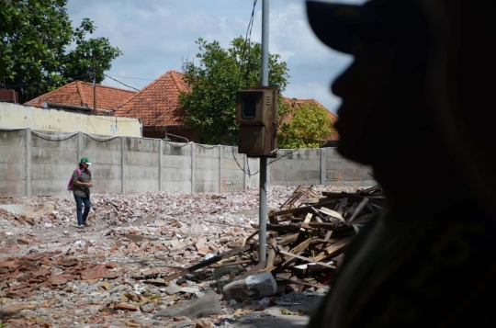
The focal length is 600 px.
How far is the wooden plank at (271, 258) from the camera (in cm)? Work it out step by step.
Endpoints: (271, 248), (269, 266)
Real size ≈ 27.2 cm
Size in the image = √((271 - 269)² + (266 - 248)²) = 18 px
Depth = focal length · real size / size in the image = 600 · 27.2 / 18 = 906.7 cm
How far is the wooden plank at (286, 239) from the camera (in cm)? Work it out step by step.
Endpoints: (277, 243), (299, 234)
Real size ≈ 37.0 cm
Size in the image = √((299 - 277)² + (243 - 234)²) = 24 px
Depth = focal length · real size / size in the image = 600 · 37.0 / 24 = 925.0 cm
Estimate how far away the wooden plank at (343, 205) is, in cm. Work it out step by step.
Endpoints: (345, 197), (340, 214)
Real size ≈ 29.1 cm
Size in the image = √((345 - 340)² + (214 - 197)²) = 18 px
Depth = focal length · real size / size in the image = 600 · 29.1 / 18 = 970.0 cm
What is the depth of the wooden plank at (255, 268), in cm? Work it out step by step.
Endpoints: (240, 279), (266, 261)
Real size ≈ 44.5 cm
Size in the image = √((266 - 240)² + (279 - 261)²) = 32 px
Depth = focal length · real size / size in the image = 600 · 44.5 / 32 = 834.4 cm
